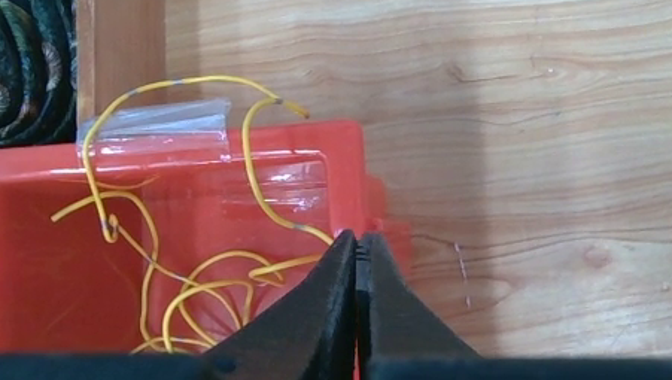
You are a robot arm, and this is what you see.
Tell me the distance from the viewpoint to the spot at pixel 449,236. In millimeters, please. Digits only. 233
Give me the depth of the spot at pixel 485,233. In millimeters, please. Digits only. 230
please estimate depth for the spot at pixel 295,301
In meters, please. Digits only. 0.102
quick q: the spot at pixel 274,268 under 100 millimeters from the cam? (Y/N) N
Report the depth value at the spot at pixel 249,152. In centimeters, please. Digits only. 17.3
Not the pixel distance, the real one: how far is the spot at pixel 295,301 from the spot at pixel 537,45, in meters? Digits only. 0.166
